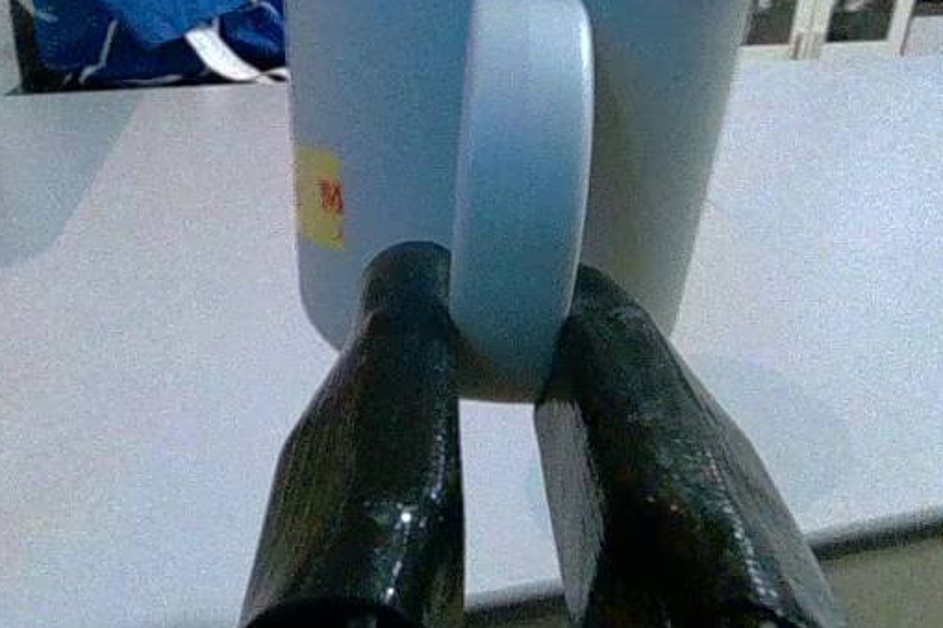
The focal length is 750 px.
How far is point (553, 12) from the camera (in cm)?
8.8
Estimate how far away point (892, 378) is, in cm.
29.8
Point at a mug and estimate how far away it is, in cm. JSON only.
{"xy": [510, 86], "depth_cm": 8.1}
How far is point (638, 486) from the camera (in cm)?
6.0
